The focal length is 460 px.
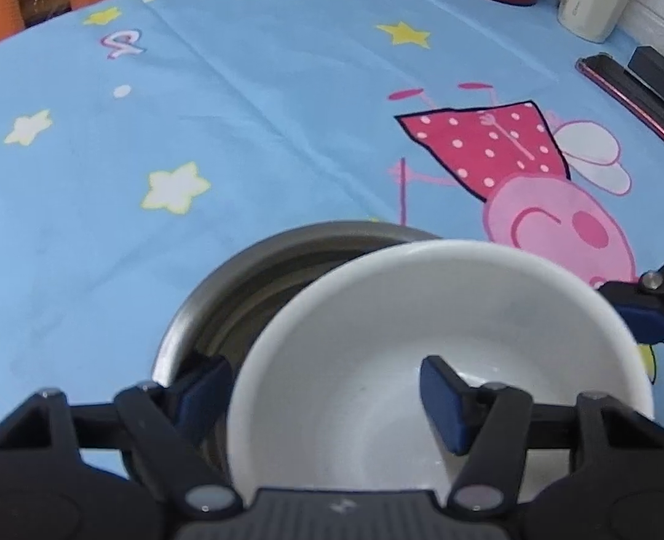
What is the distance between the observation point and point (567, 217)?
25.6 centimetres

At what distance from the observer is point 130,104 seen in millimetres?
269

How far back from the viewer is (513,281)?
0.129 m

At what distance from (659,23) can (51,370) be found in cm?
65.7

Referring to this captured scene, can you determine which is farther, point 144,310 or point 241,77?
point 241,77

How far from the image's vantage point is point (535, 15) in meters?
0.444

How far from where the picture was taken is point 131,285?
0.198 meters

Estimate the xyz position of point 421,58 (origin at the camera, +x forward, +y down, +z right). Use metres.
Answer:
(0.337, -0.170, 0.071)

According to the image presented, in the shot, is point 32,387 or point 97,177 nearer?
point 32,387

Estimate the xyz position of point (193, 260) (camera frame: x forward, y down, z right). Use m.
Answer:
(0.210, -0.004, -0.065)

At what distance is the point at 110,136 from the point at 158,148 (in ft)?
0.122

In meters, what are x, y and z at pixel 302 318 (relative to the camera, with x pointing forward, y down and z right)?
(0.130, 0.014, -0.008)

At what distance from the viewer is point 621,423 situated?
0.250 ft

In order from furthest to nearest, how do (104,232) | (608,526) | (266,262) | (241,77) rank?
(241,77) > (104,232) > (266,262) > (608,526)

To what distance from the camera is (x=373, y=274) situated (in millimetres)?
139

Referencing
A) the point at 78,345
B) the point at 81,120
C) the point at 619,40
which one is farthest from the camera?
the point at 619,40

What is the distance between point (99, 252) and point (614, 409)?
0.714 feet

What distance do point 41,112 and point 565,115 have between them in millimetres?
398

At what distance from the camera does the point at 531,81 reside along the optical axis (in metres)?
0.344

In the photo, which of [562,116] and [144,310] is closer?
[144,310]

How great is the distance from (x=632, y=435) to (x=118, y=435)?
0.106m

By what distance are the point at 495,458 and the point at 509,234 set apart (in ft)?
0.634

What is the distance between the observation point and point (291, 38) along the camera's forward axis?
1.093 feet
